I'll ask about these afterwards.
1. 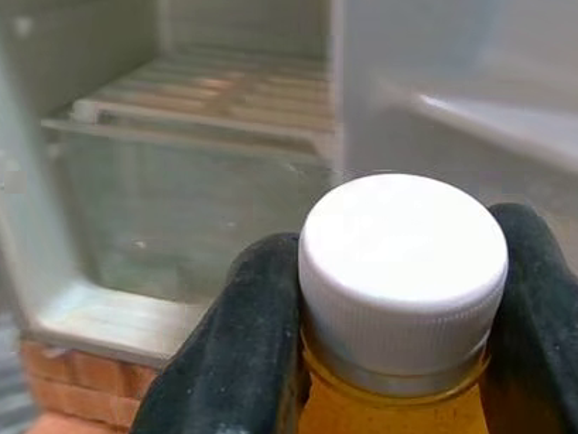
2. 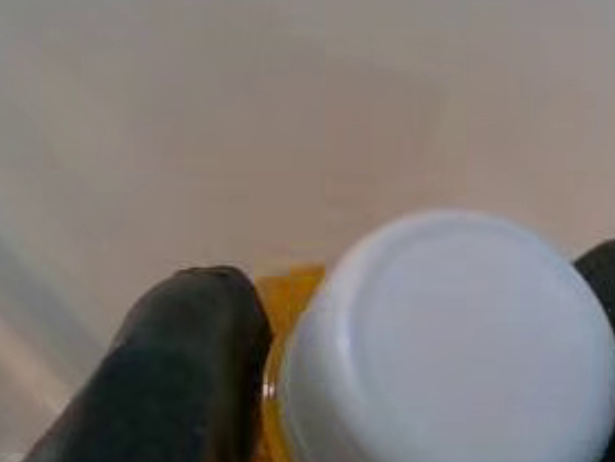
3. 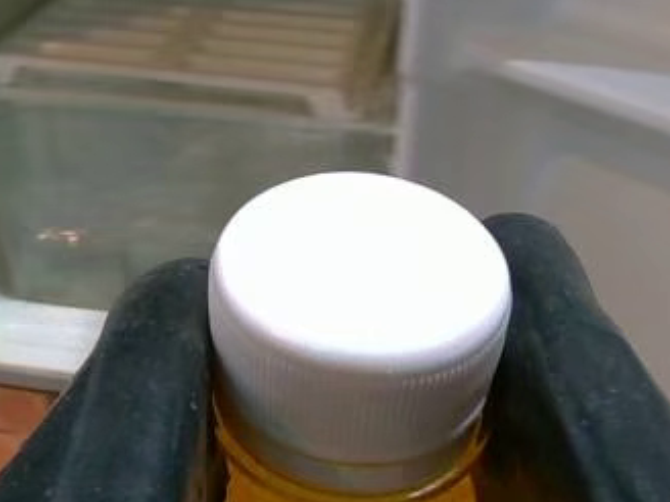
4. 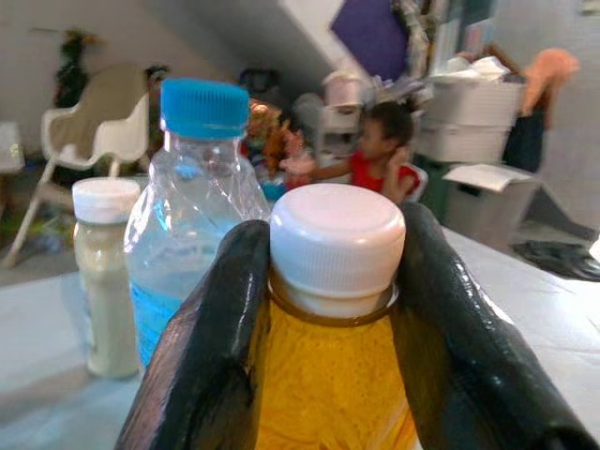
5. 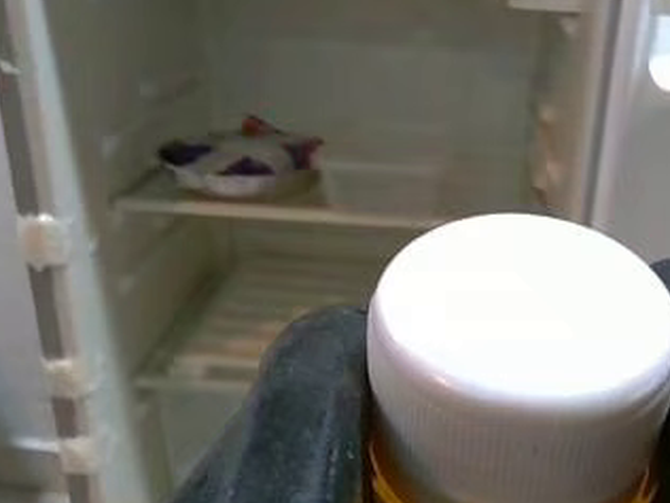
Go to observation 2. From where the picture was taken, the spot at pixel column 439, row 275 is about 7.7 cm away.
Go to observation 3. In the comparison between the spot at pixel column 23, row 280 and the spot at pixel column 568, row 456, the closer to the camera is the spot at pixel column 568, row 456.
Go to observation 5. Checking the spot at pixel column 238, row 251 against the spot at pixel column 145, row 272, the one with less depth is the spot at pixel column 145, row 272.
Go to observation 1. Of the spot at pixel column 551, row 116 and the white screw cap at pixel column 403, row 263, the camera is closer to the white screw cap at pixel column 403, row 263.
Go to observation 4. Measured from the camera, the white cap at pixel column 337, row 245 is 7.1 cm away.
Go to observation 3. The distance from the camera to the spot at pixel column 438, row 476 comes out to 7.7 cm.
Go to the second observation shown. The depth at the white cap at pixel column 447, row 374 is 7.3 cm.
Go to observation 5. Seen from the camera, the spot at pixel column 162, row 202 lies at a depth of 77.7 cm.
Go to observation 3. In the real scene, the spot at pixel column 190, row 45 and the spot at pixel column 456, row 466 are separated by 66.5 cm, point to point.
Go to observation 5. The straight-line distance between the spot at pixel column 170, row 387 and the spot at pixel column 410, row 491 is 78.3 cm.
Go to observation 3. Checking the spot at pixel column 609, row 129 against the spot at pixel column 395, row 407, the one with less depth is the spot at pixel column 395, row 407.
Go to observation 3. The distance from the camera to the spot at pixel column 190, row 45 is 69.9 cm.
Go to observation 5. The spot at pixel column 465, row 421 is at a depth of 6.9 cm.
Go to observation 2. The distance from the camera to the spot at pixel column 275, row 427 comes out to 8.4 cm.
